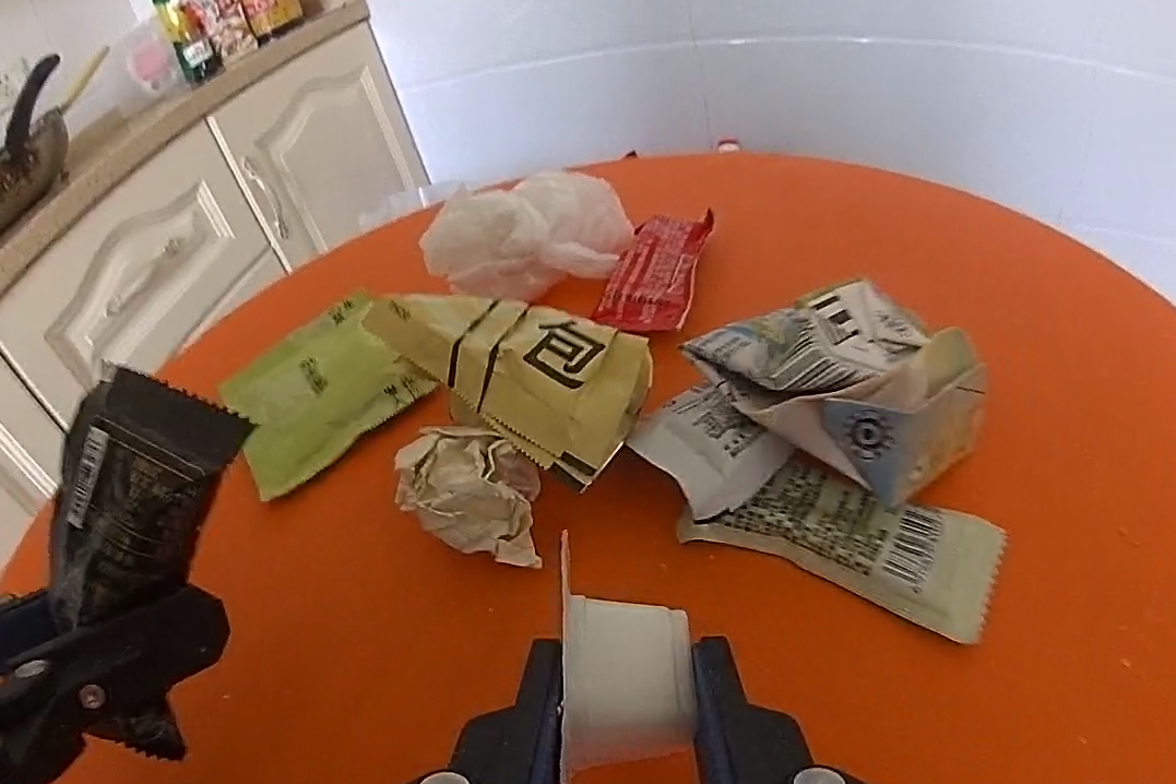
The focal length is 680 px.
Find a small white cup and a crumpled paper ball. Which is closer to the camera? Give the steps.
Small white cup: at (627, 679), depth ≈ 11.0 cm
Crumpled paper ball: at (468, 494), depth ≈ 16.2 cm
Depths: 11.0 < 16.2
Answer: small white cup
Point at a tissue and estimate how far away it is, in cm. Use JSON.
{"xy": [523, 232], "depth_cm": 21.7}
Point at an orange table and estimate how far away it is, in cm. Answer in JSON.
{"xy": [1129, 750], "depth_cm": 10.6}
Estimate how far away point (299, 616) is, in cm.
17.2
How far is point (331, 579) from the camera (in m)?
0.178
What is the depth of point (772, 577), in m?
0.153
